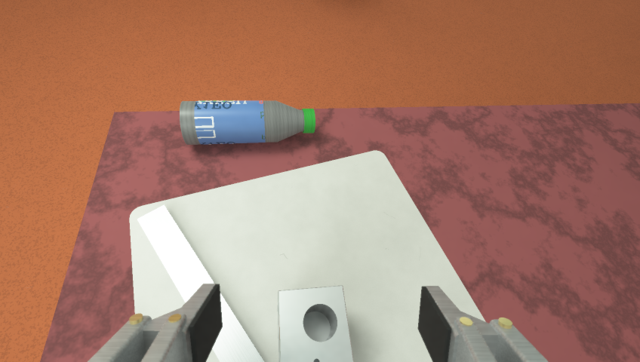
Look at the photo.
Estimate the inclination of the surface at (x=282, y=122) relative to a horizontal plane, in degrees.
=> 51 degrees
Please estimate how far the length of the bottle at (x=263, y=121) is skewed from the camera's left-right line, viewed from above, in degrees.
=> 9 degrees
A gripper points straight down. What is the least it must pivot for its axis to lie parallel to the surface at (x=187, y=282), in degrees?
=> 90 degrees
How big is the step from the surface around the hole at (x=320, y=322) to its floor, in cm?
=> 3.2 cm
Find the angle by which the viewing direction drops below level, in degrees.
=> 56 degrees
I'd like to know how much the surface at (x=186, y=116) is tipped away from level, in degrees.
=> 27 degrees
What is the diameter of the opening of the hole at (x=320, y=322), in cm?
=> 2.3 cm
